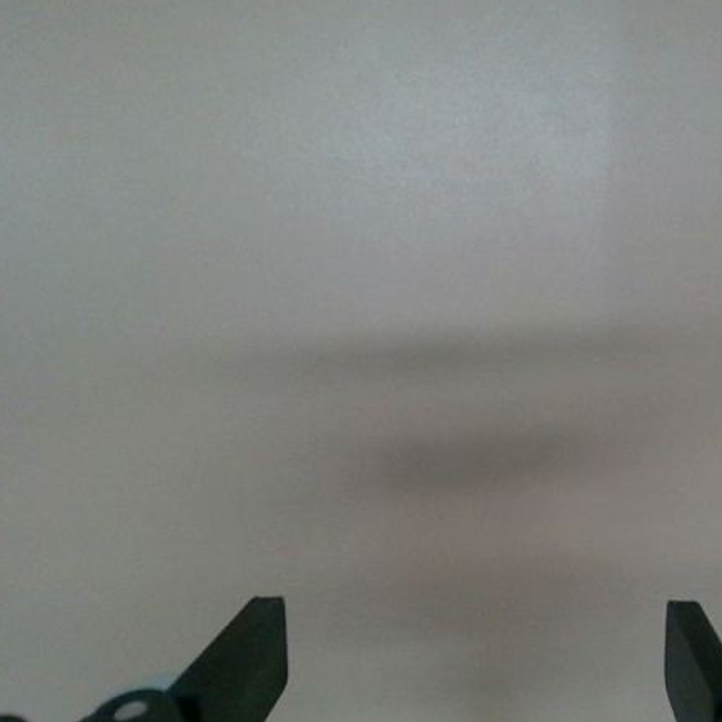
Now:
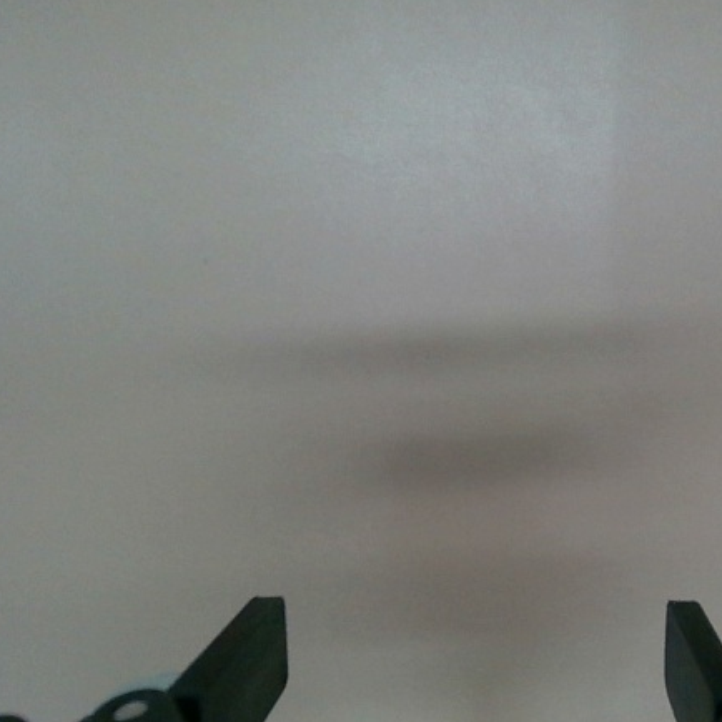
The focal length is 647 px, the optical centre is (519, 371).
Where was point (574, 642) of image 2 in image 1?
[573, 643]
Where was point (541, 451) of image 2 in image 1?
[538, 452]
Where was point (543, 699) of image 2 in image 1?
[541, 700]
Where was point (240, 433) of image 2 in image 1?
[239, 435]
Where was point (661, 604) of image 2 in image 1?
[661, 605]
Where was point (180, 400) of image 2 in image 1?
[180, 402]
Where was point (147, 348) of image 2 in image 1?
[147, 351]
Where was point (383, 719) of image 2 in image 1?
[382, 720]
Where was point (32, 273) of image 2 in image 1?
[33, 277]
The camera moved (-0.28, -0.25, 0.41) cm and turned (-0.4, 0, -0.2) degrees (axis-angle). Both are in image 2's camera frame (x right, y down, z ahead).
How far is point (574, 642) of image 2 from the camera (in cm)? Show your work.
Match in image 1: (573, 643)
Lens distortion: small
Corrected for the turn = (573, 643) rotated by (0.4, 0, 0.2) degrees = (572, 638)
Shift in y = 638 - 642 = -4 px, too small to triangulate
Depth by eye ≈ 59.0 cm
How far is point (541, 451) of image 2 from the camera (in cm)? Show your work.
Match in image 1: (538, 452)
Lens distortion: small
Corrected for the turn = (538, 452) rotated by (0.4, 0, 0.2) degrees = (538, 447)
Shift in y = 447 - 451 = -4 px, too small to triangulate
Depth by eye ≈ 54.5 cm
